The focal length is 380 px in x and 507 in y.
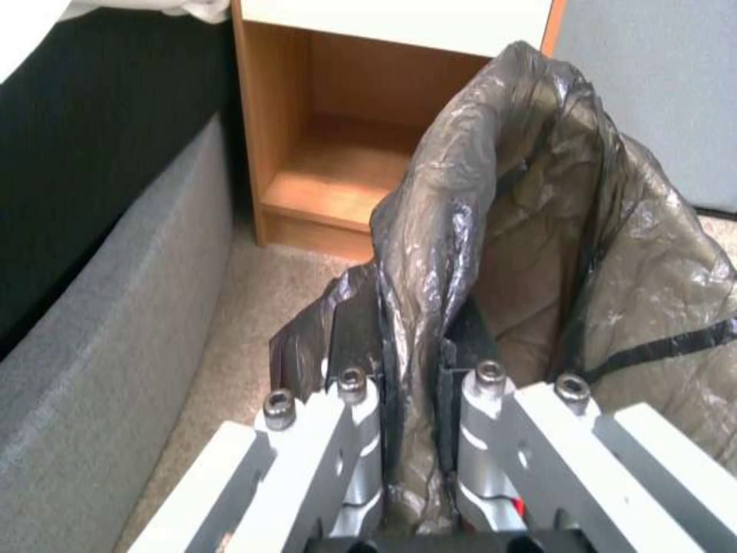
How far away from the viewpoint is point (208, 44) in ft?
1.388

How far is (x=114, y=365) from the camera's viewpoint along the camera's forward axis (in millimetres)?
302

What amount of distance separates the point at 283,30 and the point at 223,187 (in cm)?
20.8

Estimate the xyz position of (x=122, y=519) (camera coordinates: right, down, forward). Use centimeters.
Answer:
(-22.4, 16.5, 34.2)

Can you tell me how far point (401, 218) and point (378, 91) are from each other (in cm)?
64.7

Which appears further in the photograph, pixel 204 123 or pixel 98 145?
pixel 204 123

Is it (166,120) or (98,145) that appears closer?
(98,145)

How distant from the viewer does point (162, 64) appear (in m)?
0.352

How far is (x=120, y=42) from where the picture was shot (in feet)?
0.980

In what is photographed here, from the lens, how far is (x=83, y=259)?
291 millimetres

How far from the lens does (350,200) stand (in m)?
0.584

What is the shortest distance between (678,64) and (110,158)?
795mm

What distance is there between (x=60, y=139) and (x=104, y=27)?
76 mm

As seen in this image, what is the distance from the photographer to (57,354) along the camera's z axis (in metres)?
0.255

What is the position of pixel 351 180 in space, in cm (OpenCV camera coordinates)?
(-2.5, -12.2, 61.5)

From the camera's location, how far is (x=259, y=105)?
0.514m

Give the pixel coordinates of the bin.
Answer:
(553,253)

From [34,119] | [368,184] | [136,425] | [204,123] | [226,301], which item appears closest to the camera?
[34,119]
